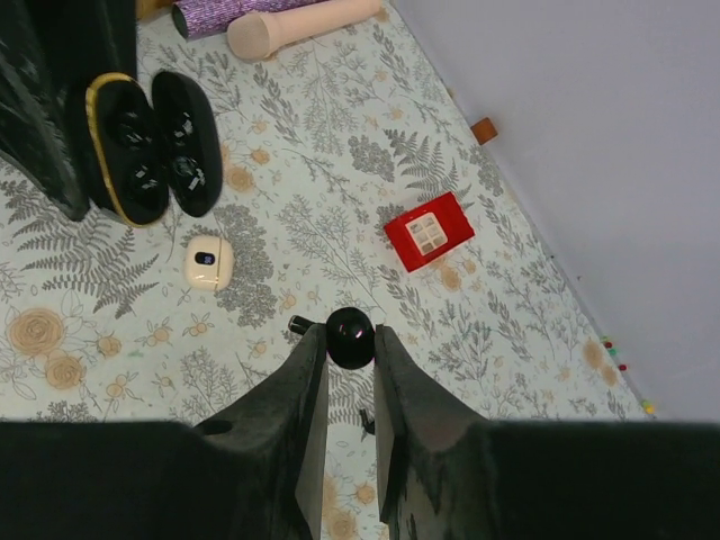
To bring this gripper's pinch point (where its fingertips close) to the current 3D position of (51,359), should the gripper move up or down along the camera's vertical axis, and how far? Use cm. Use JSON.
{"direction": "down", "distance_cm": 5.5}

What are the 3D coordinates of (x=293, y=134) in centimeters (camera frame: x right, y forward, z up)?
(-7.8, 56.8, 15.8)

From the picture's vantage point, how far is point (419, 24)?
27.87 inches

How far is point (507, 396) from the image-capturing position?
60.7 centimetres

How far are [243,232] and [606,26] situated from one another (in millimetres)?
459

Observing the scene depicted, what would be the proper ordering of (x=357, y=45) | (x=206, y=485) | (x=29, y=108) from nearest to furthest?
(x=206, y=485), (x=29, y=108), (x=357, y=45)

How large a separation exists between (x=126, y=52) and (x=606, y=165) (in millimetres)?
591

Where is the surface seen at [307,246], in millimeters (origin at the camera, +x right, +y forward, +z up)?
(-58, 537, 25)

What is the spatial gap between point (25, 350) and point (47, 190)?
286 millimetres

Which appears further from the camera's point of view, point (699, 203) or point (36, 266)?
point (699, 203)

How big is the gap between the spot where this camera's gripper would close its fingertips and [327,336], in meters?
0.009

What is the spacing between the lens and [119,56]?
17.7 cm

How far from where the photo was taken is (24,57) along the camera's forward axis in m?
0.15

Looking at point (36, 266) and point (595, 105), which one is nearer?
point (36, 266)

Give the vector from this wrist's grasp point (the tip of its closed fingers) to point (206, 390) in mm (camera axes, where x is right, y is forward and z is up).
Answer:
(-140, 300, -93)

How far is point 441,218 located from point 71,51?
49.9 centimetres

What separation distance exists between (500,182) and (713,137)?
25.6 centimetres

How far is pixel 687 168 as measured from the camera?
549 mm

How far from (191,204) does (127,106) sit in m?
0.04

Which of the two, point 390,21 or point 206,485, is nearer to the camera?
point 206,485

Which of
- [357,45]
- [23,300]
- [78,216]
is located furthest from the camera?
[357,45]

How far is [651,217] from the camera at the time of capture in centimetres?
60.4

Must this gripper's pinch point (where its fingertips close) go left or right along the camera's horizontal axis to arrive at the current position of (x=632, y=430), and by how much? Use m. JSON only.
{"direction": "right", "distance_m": 0.021}

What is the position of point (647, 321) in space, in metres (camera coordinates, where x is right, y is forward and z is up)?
(0.399, 0.675, -0.071)

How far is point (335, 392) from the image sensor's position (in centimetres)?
50.5

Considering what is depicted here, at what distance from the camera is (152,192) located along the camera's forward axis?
0.580ft

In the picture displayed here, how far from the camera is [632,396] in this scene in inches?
28.02
